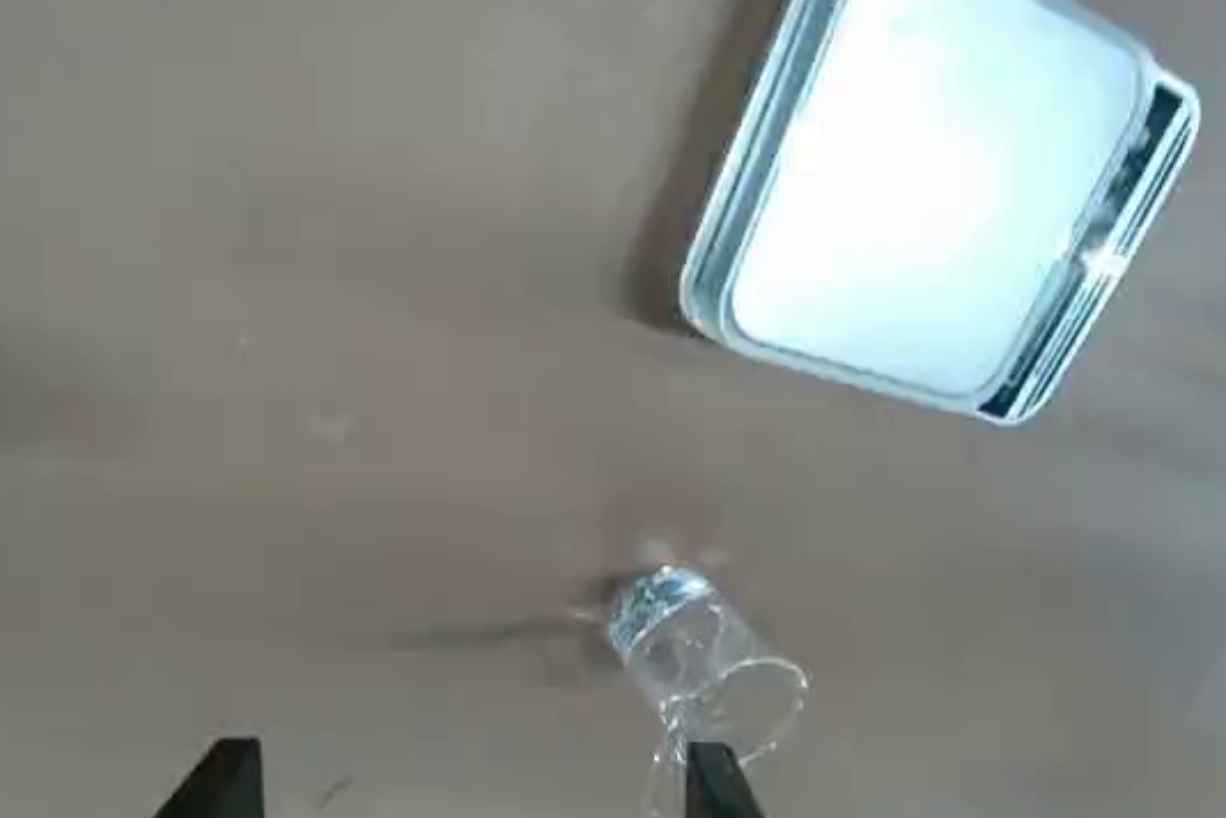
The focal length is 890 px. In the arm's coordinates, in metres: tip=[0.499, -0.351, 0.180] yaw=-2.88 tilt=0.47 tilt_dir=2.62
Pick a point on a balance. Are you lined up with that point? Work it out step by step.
Balance: at (942, 171)
Going straight down, the gripper lands at: (329, 407)
Gap right in the picture ~ 0.215 m
Gap up in the picture ~ 0.074 m
Picture right, in the arm's axes = (cos(yaw), sin(yaw)) = (cos(-2.88), sin(-2.88)) = (-0.966, -0.259)
Picture up, in the arm's axes = (-sin(yaw), cos(yaw)) = (0.259, -0.966)
Move = gap right * picture right + gap up * picture up = 0.215 * (-0.966, -0.259) + 0.074 * (0.259, -0.966) = (-0.189, -0.127) m
Goal = tip + move = (0.499, -0.351) + (-0.189, -0.127) = (0.310, -0.478) m
Length of the move = sqrt((-0.189)**2 + (-0.127)**2) = 0.228 m
Lined up (within 0.02 m)? 0.228 >= 0.02, so no
